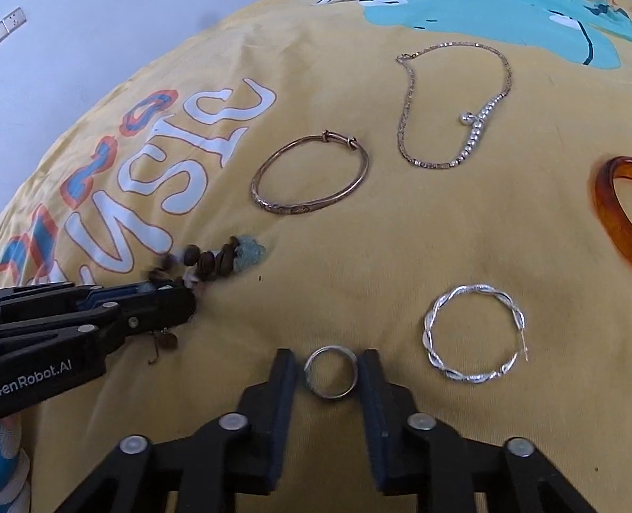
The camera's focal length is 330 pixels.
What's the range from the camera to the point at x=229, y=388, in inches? 4.5 inches.
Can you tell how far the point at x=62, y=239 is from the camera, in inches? 7.8 inches.
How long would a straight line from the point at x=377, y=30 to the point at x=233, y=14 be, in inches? 22.1 inches.
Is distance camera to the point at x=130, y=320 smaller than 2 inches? No.
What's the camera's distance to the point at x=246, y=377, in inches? 4.6 inches.
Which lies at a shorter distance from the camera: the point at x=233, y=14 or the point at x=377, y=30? The point at x=377, y=30.
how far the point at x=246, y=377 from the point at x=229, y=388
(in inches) 0.3 inches.
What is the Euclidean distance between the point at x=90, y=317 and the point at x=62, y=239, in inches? 5.8 inches.
